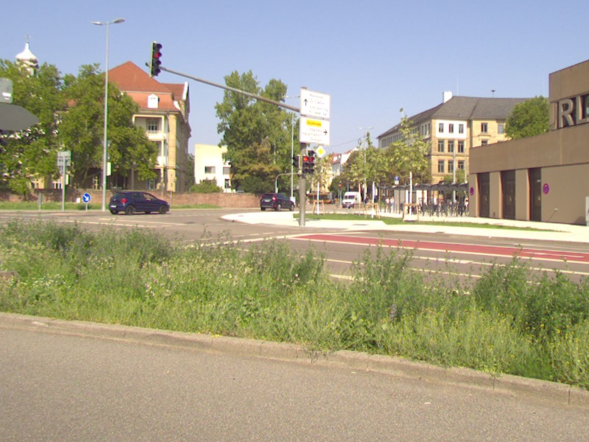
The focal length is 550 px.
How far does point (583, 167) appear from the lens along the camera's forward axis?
965 inches

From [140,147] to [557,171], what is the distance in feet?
213

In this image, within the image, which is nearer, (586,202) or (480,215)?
(586,202)

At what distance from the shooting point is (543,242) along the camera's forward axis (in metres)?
16.8

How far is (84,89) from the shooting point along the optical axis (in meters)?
73.7

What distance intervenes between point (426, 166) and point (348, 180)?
23.8 m

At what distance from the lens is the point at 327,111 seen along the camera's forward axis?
83.7 feet

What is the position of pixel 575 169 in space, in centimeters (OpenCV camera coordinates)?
(1340, -237, 2495)

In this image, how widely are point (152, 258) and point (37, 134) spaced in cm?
7272

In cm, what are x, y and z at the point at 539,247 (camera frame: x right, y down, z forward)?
(707, 73, 1534)

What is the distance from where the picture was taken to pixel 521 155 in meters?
29.5

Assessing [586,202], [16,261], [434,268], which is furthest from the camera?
[586,202]

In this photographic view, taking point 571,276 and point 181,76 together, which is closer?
point 571,276

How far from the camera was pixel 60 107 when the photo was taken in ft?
246

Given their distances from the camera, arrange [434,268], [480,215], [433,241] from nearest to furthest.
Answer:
[434,268] → [433,241] → [480,215]

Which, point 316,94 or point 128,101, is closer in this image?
point 316,94

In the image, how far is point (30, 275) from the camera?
8.91 metres

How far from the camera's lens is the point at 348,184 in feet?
167

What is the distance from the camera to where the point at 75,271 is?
8860mm

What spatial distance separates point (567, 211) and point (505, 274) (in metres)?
18.2

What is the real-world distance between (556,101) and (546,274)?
19.6 m

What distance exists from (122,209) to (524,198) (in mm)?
23492

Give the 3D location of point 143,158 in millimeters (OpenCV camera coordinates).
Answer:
(-20826, -8652, 78089)
